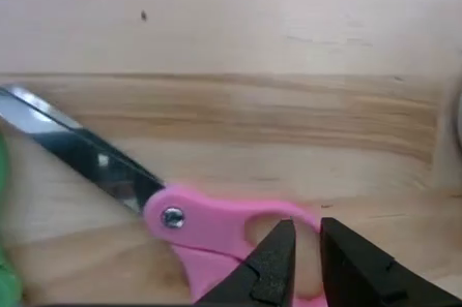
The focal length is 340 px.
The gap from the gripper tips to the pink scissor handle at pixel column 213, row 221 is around 3.0cm.
